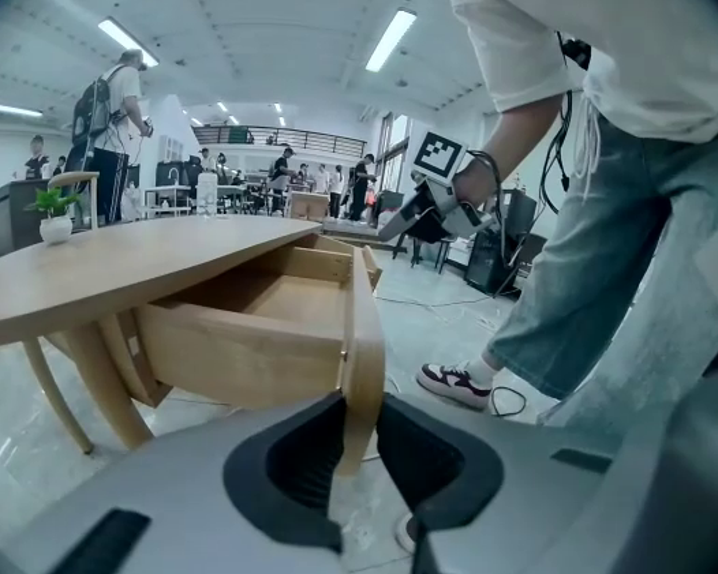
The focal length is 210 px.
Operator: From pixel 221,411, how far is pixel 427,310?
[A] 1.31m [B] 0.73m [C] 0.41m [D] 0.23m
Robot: [A]
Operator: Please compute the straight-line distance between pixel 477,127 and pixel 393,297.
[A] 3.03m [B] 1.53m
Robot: [A]
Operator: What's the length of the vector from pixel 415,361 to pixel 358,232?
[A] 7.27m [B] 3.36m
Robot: [B]
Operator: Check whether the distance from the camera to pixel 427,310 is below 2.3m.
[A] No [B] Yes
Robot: [B]
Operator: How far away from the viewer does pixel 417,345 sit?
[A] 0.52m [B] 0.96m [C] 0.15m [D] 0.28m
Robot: [B]
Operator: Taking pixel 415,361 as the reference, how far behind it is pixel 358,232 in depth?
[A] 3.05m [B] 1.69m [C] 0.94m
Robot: [A]
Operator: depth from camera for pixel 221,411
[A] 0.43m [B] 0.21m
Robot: [A]
